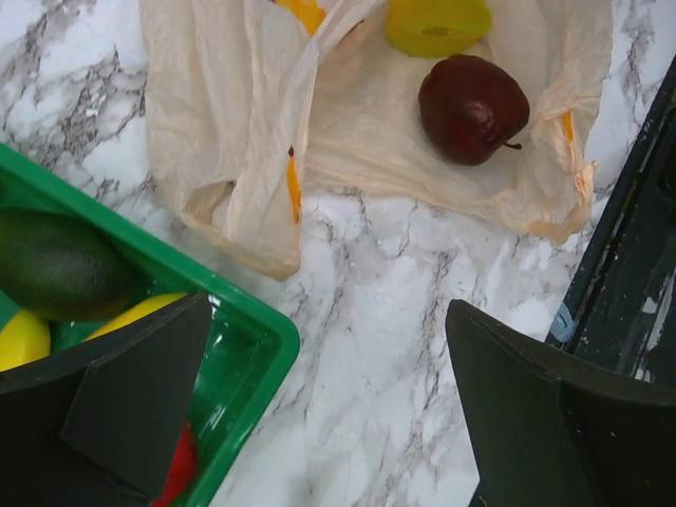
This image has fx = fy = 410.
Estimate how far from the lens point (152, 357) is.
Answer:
about 4.1 inches
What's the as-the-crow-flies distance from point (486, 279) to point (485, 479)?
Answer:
about 10.3 inches
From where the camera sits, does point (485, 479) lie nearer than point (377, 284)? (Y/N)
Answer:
Y
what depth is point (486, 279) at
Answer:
about 13.8 inches
